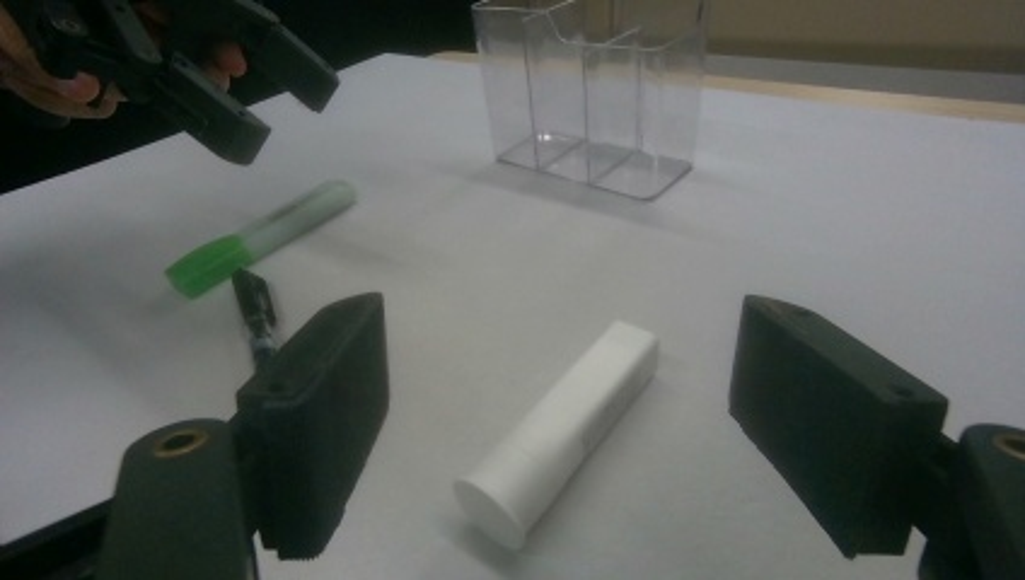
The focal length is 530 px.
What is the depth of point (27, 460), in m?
0.210
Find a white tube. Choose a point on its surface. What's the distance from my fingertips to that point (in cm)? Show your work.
Where the fingertips would meet: pixel (553, 320), depth ≈ 11.2 cm
White tube: pixel (506, 491), depth ≈ 14.9 cm
Ahead = object depth - fingertip depth = 14.9 - 11.2 = 3.7 cm
Right of the fingertips ≈ -1.0 cm
Down from the fingertips ≈ 5.1 cm
Total distance = √(ahead² + right² + down²) = √(3.7² + (-1.0)² + 5.1²) = 6.4 cm
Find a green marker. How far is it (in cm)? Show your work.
Position in the image: (233, 252)
Opposite edges: (175, 285), (348, 183)
Size in pixels = √((348 - 175)² + (285 - 183)²) = 201 px
Physical size ≈ 11.9 cm
Distance = focal length × physical size / size in pixels = 530 × 11.9 / 201 = 31.4 cm
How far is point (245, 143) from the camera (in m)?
0.216
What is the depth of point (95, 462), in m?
0.206
